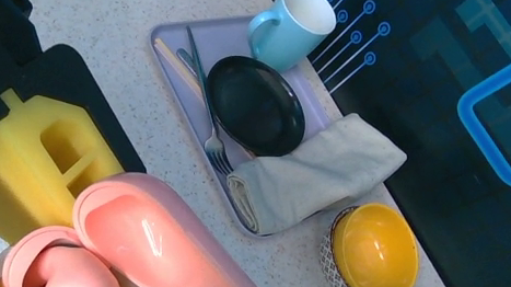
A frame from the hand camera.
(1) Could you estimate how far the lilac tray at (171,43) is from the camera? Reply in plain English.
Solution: The camera sees the lilac tray at (171,43) at a depth of 55.9 centimetres.
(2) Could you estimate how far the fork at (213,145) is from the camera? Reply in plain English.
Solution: The camera sees the fork at (213,145) at a depth of 51.8 centimetres.
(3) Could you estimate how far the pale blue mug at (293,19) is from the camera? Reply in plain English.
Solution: The camera sees the pale blue mug at (293,19) at a depth of 52.0 centimetres.
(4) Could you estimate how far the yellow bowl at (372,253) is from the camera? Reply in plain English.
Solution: The camera sees the yellow bowl at (372,253) at a depth of 51.2 centimetres.
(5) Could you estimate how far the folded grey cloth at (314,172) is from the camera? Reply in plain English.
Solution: The camera sees the folded grey cloth at (314,172) at a depth of 52.3 centimetres.
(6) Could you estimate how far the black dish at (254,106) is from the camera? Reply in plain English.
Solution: The camera sees the black dish at (254,106) at a depth of 56.3 centimetres.
